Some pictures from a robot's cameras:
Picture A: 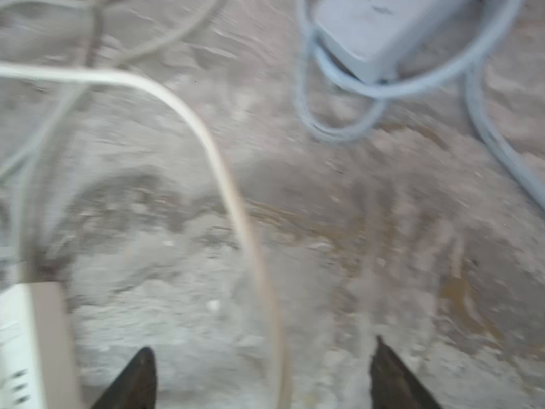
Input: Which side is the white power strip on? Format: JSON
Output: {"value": "left"}
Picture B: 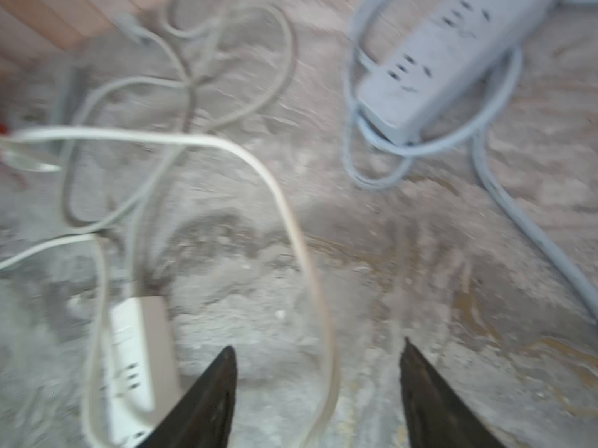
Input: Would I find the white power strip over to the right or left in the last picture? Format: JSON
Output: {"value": "left"}
